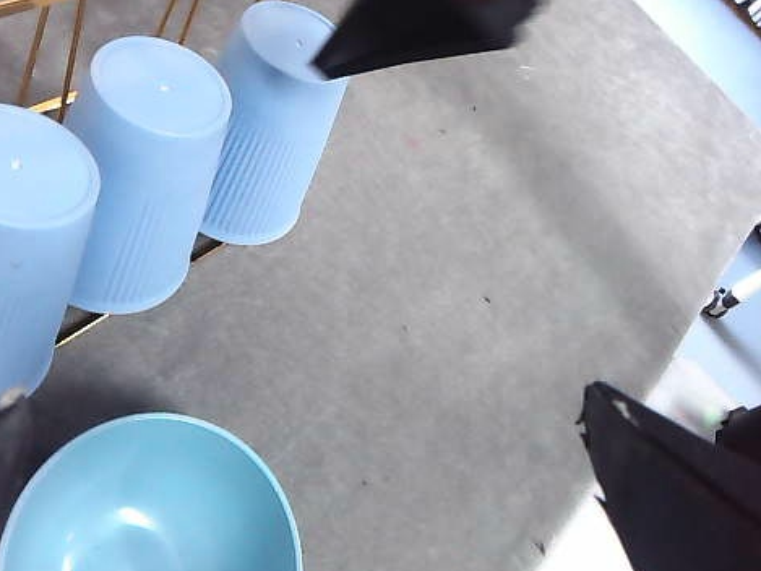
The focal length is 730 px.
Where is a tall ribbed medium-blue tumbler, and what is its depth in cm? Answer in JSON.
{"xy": [286, 103], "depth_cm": 33.9}
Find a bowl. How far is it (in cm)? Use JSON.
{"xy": [156, 519], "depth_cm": 33.9}
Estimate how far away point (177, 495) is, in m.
0.339
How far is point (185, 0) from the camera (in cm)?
54.6
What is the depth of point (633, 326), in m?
0.570
